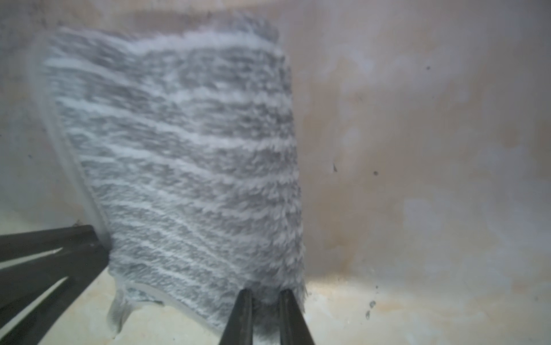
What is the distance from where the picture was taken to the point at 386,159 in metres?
0.095

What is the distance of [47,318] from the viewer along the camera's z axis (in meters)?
0.094

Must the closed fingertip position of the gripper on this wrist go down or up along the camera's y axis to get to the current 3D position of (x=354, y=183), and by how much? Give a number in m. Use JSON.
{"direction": "up", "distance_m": 0.048}

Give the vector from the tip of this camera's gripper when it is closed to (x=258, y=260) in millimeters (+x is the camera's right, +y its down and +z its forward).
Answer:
(-7, -15, -5)

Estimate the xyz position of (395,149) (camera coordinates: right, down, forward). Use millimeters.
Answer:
(60, -13, 94)

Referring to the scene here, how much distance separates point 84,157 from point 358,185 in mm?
124

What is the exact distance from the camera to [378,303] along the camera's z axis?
10.7 centimetres

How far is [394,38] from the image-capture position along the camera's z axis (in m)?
0.087

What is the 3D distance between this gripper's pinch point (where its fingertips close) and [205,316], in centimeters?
4.2

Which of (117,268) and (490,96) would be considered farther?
(117,268)

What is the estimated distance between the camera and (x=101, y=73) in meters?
0.064

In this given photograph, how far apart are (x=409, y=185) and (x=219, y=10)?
125 mm

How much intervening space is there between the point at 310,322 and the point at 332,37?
0.482ft

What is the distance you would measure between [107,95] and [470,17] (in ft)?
0.474

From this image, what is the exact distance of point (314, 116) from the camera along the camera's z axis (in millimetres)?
99

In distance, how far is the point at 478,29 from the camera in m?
0.081

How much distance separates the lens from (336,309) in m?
0.113

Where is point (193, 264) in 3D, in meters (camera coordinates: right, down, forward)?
(-0.040, 0.040, 0.097)

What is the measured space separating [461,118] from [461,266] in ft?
0.222

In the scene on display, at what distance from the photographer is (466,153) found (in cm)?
8.8

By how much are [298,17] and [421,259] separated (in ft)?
0.422

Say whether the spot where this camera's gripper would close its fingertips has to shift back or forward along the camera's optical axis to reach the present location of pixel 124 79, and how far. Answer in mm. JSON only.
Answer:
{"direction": "back", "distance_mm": 30}

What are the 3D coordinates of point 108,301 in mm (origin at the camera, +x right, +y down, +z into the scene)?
(-131, 91, 153)
